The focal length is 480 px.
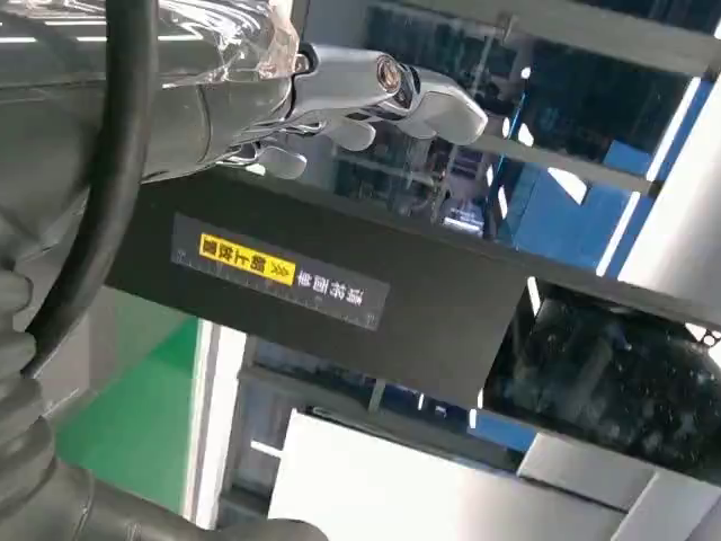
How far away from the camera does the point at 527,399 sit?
0.432 m

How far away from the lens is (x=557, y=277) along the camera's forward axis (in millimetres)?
394

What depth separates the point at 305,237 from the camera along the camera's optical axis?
432mm

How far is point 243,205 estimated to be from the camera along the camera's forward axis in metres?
0.436

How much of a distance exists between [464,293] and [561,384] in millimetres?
118

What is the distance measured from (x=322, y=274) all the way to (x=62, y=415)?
1.171ft

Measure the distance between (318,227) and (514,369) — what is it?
21.4 cm

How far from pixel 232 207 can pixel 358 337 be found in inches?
6.51

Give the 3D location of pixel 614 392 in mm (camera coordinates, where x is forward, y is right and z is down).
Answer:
(412, 219, 106)

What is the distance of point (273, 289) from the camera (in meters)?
0.455

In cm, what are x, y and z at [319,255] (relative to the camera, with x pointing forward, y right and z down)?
(43.5, -3.7, -1.4)

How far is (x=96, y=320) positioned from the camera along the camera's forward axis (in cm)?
54.5

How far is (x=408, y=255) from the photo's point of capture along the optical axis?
42.2 centimetres

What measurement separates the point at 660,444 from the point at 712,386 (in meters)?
0.068

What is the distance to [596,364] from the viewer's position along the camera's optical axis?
0.407 metres

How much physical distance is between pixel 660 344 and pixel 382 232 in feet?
0.813

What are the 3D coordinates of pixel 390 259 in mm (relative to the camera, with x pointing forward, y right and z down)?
(426, 26, -9)

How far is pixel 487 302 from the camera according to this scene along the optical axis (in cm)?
41.6
